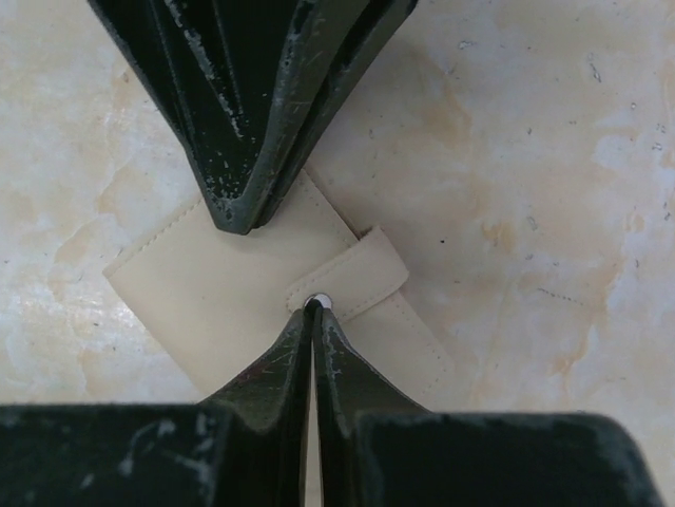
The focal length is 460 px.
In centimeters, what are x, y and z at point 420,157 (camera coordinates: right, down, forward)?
(3.0, -3.5, 16.9)

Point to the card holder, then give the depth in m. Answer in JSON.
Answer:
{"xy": [196, 297], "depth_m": 0.148}

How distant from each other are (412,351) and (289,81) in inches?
4.13

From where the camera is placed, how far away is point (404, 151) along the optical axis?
0.17 m

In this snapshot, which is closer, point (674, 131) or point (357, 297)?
point (357, 297)

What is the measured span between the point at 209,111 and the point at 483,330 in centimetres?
13.0

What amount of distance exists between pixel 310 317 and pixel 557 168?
0.371 ft

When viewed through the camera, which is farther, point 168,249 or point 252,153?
point 168,249

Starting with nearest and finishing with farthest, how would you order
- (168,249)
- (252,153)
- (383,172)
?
(252,153) → (168,249) → (383,172)

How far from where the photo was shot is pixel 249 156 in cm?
11.4

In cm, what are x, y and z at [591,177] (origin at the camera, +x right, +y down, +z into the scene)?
(9.9, -2.9, 17.9)

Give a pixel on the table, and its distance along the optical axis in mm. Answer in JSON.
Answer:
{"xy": [617, 158], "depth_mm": 180}

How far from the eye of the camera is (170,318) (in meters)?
0.15

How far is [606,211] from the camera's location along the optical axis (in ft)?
0.60

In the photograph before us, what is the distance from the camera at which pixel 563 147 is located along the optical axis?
0.18 meters

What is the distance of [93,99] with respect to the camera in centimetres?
15.2

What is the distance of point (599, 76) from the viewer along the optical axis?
17.5 centimetres

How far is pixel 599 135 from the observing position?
177 millimetres

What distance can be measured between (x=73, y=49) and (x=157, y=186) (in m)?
0.05
